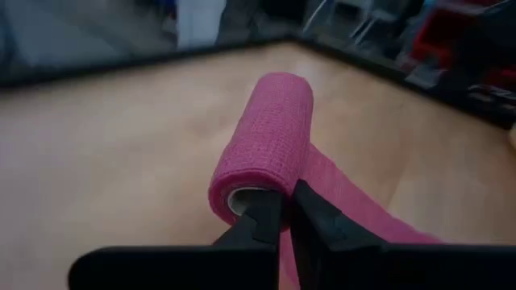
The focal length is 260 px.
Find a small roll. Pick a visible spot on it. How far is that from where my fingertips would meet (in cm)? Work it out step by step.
Where the fingertips would meet: pixel (283, 192), depth ≈ 11.0 cm
Small roll: pixel (262, 160), depth ≈ 9.6 cm
Forward = object depth - fingertip depth = 9.6 - 11.0 = -1.4 cm
Right of the fingertips ≈ -0.9 cm
Down from the fingertips ≈ -1.4 cm
Straight-line distance = sqrt(forward^2 + right^2 + down^2) = sqrt((-1.4)^2 + (-0.9)^2 + (-1.4)^2) = 2.2 cm
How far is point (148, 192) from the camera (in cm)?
19.9
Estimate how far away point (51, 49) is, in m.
1.96
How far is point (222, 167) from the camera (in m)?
0.10
